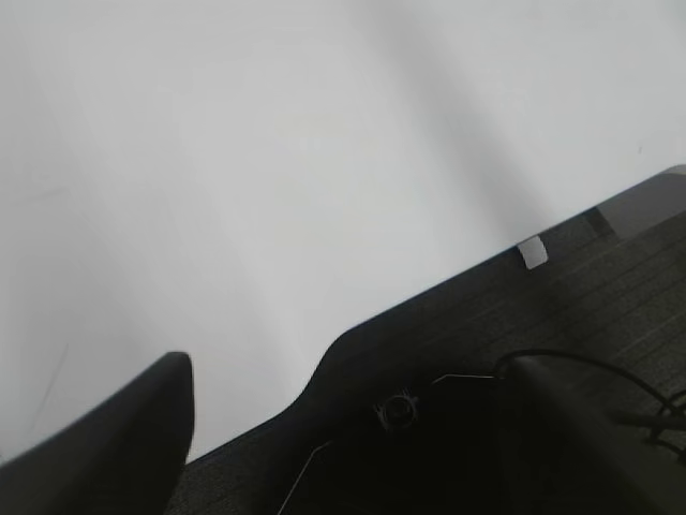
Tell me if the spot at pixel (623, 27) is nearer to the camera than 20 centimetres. no
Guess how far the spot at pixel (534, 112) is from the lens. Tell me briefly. 39.4 centimetres, roughly.
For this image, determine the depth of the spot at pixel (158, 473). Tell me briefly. Its depth is about 10.0 centimetres.
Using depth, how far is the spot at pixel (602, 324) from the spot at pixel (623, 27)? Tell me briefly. ~87.6 centimetres
